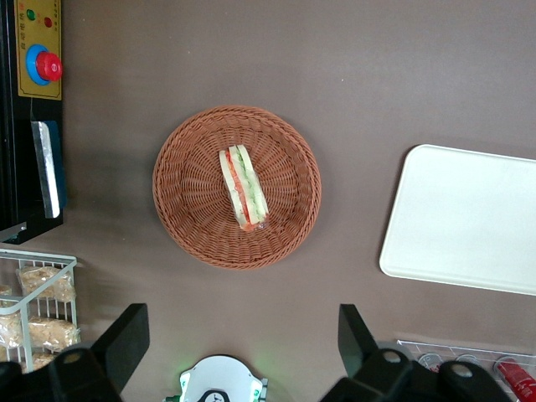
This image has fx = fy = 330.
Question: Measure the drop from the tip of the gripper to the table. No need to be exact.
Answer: Around 459 millimeters.

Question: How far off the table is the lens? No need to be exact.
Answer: Around 600 millimeters.

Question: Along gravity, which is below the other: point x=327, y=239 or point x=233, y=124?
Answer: Point x=327, y=239.

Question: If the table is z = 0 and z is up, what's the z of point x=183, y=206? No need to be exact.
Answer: Around 17 millimeters.

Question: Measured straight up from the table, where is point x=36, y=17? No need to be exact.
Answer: Around 67 millimeters.

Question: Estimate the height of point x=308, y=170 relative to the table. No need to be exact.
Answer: Around 54 millimeters.

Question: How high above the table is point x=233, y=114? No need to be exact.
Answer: Around 55 millimeters.

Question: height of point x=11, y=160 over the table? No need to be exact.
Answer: Around 139 millimeters.

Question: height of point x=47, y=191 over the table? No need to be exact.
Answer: Around 111 millimeters.

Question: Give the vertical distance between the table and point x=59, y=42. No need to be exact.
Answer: Around 15 millimeters.

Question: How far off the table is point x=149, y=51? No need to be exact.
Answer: Around 0 millimeters.

